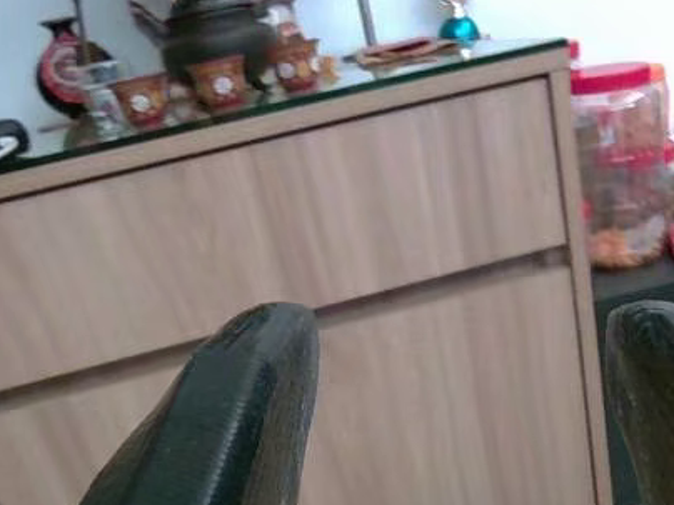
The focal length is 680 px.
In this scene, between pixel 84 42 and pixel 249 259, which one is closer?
pixel 249 259

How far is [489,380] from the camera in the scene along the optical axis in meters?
0.665

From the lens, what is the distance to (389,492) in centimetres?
69.8

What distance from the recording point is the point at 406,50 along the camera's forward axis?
820 millimetres

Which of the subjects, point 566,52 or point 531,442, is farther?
point 531,442

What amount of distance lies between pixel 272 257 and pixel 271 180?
68mm

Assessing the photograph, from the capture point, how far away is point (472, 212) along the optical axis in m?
0.604

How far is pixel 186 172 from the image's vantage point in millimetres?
572

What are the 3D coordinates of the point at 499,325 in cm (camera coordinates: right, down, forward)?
(15.8, 7.0, 64.6)

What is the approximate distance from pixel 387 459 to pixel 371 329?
149 mm

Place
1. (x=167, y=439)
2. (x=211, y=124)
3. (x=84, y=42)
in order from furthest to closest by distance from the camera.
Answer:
(x=84, y=42)
(x=211, y=124)
(x=167, y=439)

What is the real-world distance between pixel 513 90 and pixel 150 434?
55.2 cm

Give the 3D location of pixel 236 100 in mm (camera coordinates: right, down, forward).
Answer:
(-86, -132, 610)

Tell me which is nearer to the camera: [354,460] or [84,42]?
[354,460]

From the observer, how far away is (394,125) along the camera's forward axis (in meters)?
0.573

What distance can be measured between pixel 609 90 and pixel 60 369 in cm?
70.0

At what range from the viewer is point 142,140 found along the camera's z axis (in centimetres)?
56.3

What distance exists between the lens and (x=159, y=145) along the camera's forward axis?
1.847ft

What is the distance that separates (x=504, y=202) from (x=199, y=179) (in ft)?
0.867

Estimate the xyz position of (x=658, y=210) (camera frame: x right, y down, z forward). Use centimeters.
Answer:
(45.2, -6.0, 91.6)

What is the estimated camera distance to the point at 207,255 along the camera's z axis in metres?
0.596

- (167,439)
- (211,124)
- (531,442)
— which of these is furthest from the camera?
(531,442)

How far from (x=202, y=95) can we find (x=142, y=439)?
568 mm
